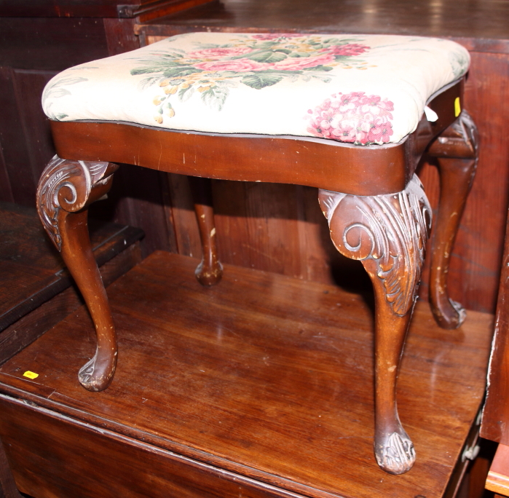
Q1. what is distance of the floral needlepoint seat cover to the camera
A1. 1.25 meters

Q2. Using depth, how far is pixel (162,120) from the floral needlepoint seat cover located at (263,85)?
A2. 0.15 meters

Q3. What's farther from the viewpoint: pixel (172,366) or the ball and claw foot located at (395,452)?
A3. pixel (172,366)

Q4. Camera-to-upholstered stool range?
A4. 1.24 meters

